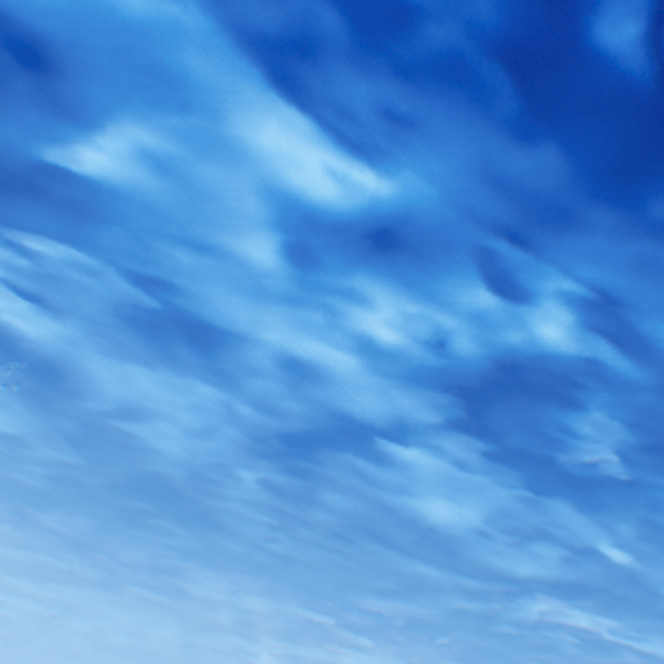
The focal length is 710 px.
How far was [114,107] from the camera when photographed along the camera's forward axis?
9245 mm

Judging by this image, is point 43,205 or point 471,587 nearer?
point 43,205

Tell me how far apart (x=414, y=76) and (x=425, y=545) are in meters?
13.7

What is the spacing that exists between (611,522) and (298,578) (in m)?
12.1

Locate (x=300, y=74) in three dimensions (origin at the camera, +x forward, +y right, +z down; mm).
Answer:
(8091, -336, -2890)

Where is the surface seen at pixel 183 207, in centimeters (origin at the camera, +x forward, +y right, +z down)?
(1042, -213, -179)

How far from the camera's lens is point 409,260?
10.0 meters

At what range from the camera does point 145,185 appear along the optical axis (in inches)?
404

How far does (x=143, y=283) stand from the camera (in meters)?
12.2

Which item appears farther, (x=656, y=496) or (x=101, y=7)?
(x=656, y=496)

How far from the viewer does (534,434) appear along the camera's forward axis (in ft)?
41.9

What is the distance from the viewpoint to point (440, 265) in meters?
9.93

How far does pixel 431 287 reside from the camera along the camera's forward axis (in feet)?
33.9

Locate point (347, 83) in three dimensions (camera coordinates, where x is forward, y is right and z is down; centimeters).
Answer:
(802, 19, -277)

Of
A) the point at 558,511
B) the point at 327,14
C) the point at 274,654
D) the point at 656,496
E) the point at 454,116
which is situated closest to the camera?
the point at 327,14

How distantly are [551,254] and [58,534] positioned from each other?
77.5ft

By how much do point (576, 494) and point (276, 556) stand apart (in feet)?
36.9

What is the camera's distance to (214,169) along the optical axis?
9645 millimetres

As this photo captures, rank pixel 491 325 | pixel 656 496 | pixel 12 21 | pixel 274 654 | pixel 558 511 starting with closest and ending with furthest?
pixel 12 21
pixel 491 325
pixel 656 496
pixel 558 511
pixel 274 654

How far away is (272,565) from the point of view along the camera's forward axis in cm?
2322

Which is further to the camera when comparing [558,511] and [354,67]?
[558,511]

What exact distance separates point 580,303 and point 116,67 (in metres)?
6.74

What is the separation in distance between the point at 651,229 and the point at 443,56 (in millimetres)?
3317
